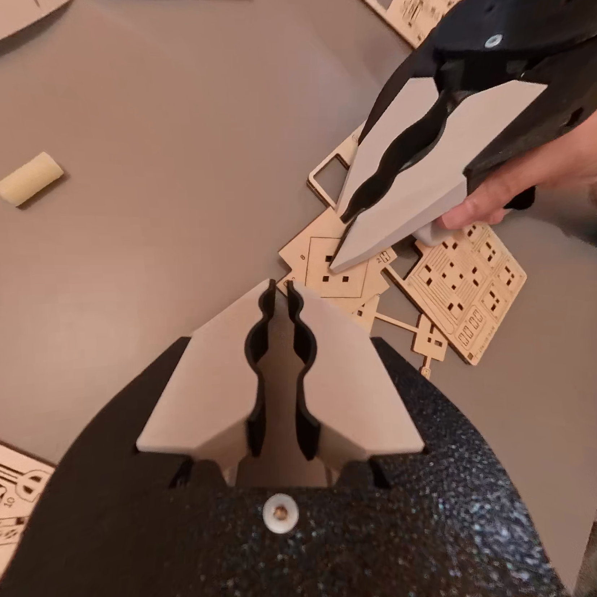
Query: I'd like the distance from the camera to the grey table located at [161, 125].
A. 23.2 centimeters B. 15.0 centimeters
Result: B.
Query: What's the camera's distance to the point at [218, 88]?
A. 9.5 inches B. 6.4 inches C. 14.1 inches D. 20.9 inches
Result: B.
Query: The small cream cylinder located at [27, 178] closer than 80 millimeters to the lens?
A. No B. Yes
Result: A.
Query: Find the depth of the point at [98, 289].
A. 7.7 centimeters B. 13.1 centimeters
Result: B.
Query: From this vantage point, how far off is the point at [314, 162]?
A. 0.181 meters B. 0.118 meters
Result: A.
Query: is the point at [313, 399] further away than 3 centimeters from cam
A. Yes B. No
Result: A.
